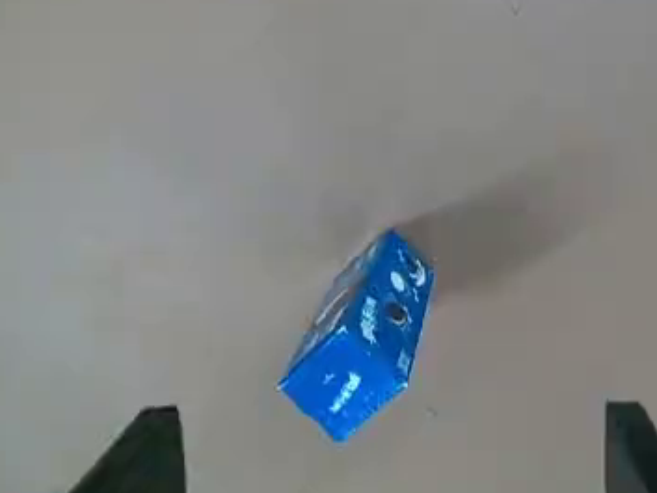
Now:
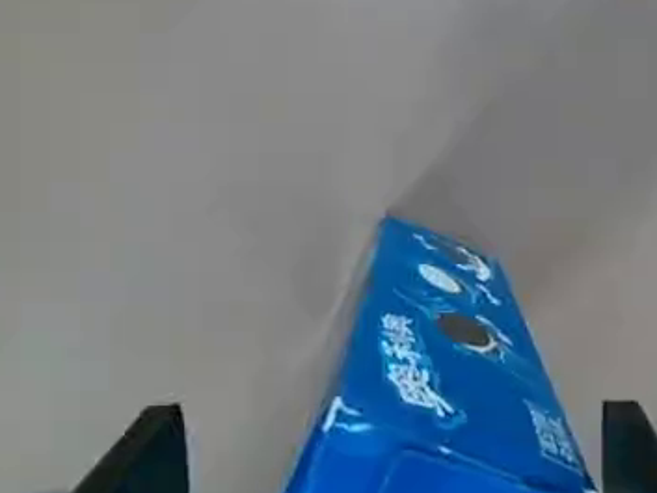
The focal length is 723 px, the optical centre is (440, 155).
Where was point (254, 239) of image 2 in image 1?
[322, 211]
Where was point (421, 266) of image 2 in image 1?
[392, 271]
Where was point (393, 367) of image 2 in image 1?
[363, 320]
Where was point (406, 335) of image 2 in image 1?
[372, 309]
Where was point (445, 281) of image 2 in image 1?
[399, 283]
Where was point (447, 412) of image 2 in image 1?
[374, 343]
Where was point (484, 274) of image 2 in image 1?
[420, 281]
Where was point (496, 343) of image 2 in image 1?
[404, 321]
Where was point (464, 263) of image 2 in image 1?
[414, 273]
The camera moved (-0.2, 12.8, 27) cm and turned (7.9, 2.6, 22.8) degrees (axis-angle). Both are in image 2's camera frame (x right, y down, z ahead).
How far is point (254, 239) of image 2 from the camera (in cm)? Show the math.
Match in image 1: (322, 211)
Lens distortion: small
Corrected for the turn = (322, 211) rotated by (-7.9, -2.6, -22.8) degrees = (338, 361)
Disparity in y = 361 − 239 = 122 px
Pixels from centre = 361 − 155 = 206 px
Depth = (focal length × move down − pixels from centre × move ahead) / disparity = (723 × 12.8 − 206 × 27) / 122 = (9254.4 − 5562) / 122 = 3692.4 / 122 = 30.3 cm
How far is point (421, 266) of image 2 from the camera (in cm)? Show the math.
Match in image 1: (392, 271)
Lens distortion: small
Corrected for the turn = (392, 271) rotated by (-7.9, -2.6, -22.8) degrees = (428, 391)
Disparity in y = 391 − 266 = 125 px
Pixels from centre = 391 − 155 = 236 px
Depth = (focal length × move down − pixels from centre × move ahead) / disparity = (723 × 12.8 − 236 × 27) / 125 = (9254.4 − 6372) / 125 = 2882.4 / 125 = 23.1 cm
